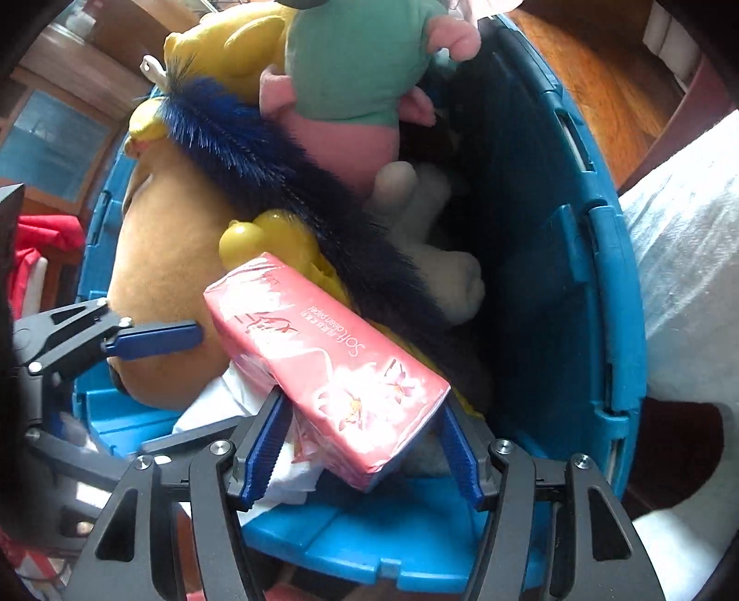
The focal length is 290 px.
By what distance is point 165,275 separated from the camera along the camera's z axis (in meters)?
0.143

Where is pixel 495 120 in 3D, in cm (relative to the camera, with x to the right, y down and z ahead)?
(7.3, -10.9, 11.8)

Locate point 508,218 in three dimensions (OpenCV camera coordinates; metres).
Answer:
(0.078, -0.053, 0.133)

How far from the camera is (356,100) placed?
12.4cm

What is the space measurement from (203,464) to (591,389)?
12.3 centimetres

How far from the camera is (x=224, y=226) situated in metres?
0.164

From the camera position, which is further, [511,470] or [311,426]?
[311,426]

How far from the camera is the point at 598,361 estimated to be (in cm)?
6.8

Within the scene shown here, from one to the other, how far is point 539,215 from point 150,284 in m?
0.214

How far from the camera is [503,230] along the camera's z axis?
0.143 metres

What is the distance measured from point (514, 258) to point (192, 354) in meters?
0.193

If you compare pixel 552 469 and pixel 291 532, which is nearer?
pixel 552 469

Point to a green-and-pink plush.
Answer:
[355,70]

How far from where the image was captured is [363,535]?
94 mm

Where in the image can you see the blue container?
[613,296]

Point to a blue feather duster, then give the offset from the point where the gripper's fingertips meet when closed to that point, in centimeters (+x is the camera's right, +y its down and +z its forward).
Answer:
(286, 185), offset (-4.9, -11.7, 2.9)

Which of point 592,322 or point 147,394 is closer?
point 592,322

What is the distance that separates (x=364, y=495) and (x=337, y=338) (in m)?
0.083

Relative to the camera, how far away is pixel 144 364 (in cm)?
14.3

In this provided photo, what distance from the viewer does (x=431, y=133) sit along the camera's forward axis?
6.53 inches
